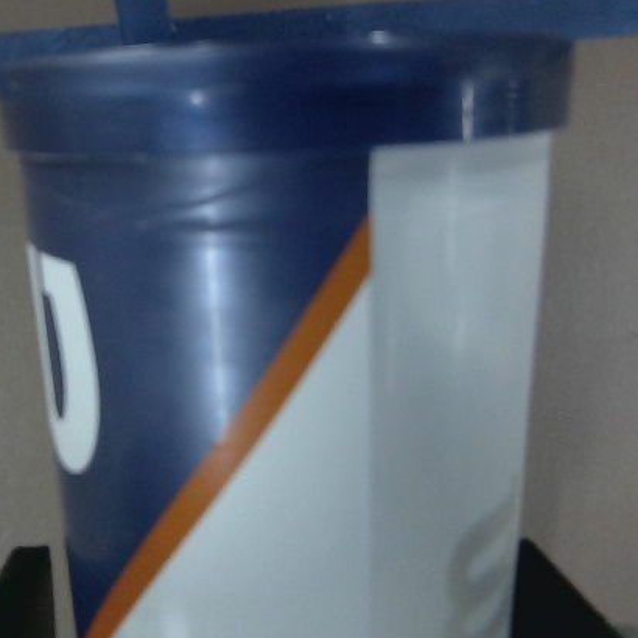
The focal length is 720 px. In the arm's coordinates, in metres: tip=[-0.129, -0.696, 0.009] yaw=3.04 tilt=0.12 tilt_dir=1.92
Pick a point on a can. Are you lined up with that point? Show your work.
Can: pixel (283, 249)
Where the gripper would land: (263, 541)
Error right in the image ≈ -0.003 m
Error up in the image ≈ 0.076 m
Image right, in the arm's axes = (cos(yaw), sin(yaw)) = (cos(3.04), sin(3.04)) = (-0.995, 0.101)
Image up, in the arm's axes = (-sin(yaw), cos(yaw)) = (-0.101, -0.995)
Move = error right * image right + error up * image up = -0.003 * (-0.995, 0.101) + 0.076 * (-0.101, -0.995) = (-0.005, -0.076) m
Goal = tip + move = (-0.129, -0.696) + (-0.005, -0.076) = (-0.134, -0.772) m
Length of the move = sqrt((-0.005)^2 + (-0.076)^2) = 0.076 m
Lined up (within 0.02 m)? 0.076 >= 0.02, so no
